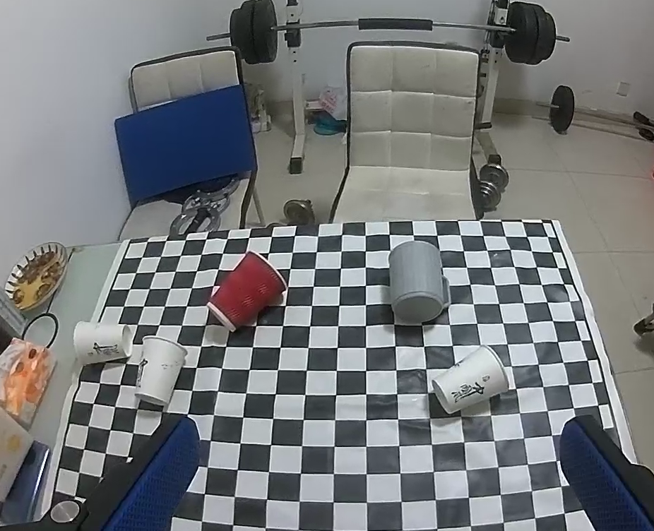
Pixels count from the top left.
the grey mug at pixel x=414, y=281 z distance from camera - 64.4cm
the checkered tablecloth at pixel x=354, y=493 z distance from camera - 52.0cm
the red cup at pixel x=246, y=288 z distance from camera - 67.9cm
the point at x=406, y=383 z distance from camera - 62.1cm
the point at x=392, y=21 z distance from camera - 178.1cm
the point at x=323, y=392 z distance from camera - 62.3cm
